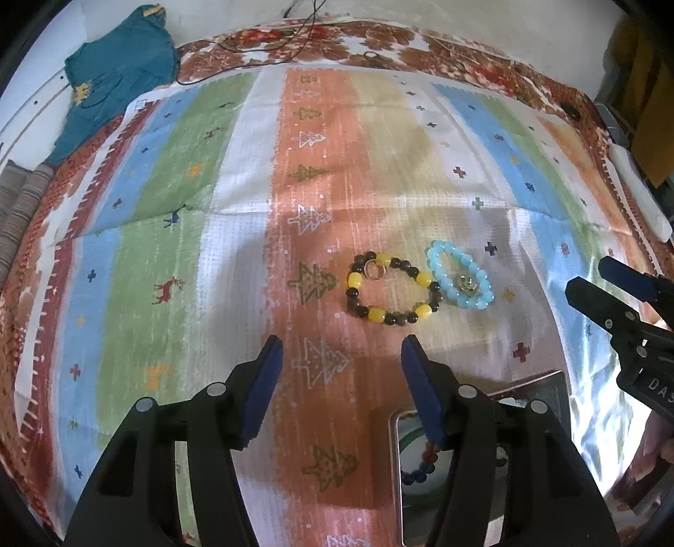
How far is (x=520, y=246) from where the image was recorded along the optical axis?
0.246 m

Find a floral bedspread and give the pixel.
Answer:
[379,42]

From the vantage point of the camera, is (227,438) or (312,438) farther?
(312,438)

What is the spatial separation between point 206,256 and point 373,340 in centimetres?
16.5

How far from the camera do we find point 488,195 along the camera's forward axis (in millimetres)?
275

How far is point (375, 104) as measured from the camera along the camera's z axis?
34.9 centimetres

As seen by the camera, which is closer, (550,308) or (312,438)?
(312,438)

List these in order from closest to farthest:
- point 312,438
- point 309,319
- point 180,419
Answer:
point 180,419 → point 312,438 → point 309,319

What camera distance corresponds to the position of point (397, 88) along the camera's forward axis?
15.30 inches

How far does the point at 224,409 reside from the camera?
69mm

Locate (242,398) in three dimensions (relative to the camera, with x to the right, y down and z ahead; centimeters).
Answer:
(-3.2, 3.9, 7.3)

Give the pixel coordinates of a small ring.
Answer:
[374,269]

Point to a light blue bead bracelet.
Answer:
[461, 276]

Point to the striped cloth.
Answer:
(210, 252)

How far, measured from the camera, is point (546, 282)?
231mm

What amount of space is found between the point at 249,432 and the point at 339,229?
0.655 ft

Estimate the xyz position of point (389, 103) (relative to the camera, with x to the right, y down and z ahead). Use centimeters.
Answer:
(7.9, -28.8, 35.4)

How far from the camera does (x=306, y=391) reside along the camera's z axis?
17.3 cm

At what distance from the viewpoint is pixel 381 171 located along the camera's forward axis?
0.909 feet

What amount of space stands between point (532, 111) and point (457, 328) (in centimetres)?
73.1

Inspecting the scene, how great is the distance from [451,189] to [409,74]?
1.320ft

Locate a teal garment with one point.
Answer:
[118,71]
